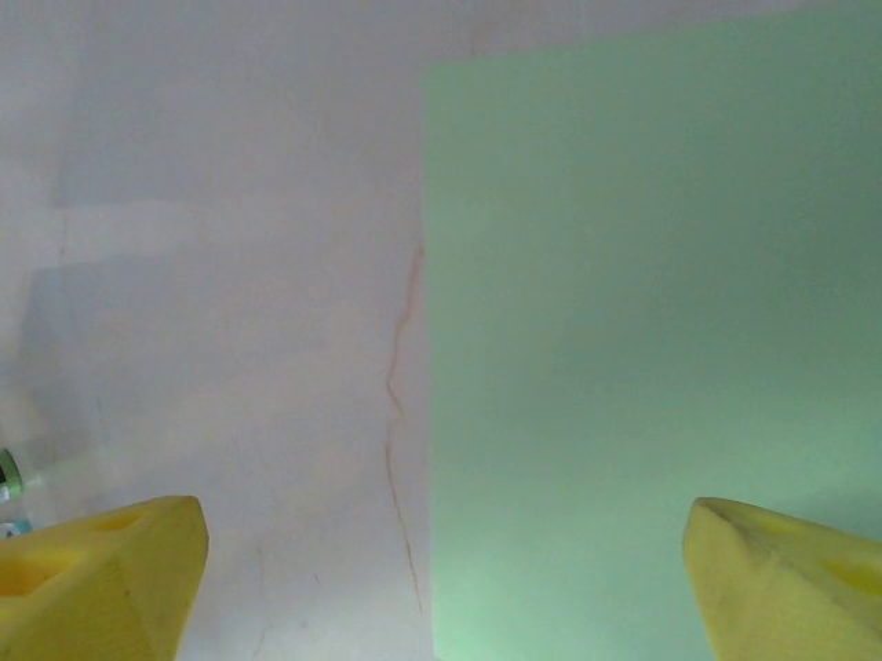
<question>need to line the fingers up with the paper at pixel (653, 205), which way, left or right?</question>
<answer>Right</answer>
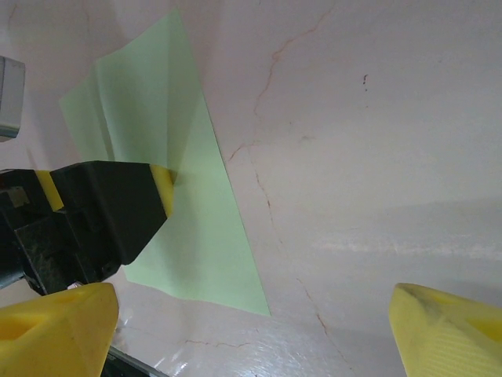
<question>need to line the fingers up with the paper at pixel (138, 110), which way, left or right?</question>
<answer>Left</answer>
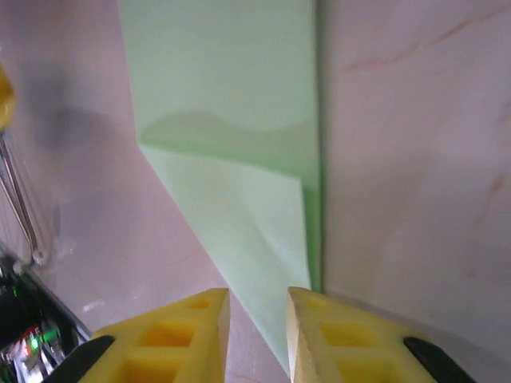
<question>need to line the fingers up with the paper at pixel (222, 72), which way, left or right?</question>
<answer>Left</answer>
